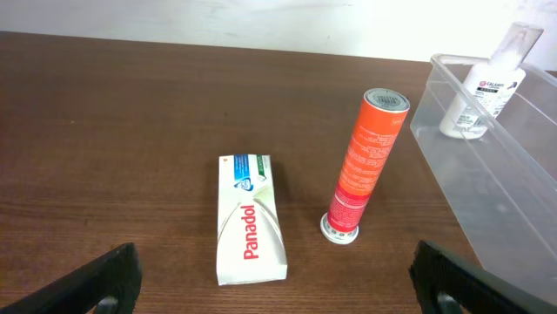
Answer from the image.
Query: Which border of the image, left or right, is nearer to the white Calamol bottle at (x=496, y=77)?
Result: Right.
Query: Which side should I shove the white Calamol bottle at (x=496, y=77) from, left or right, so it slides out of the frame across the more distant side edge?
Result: Right.
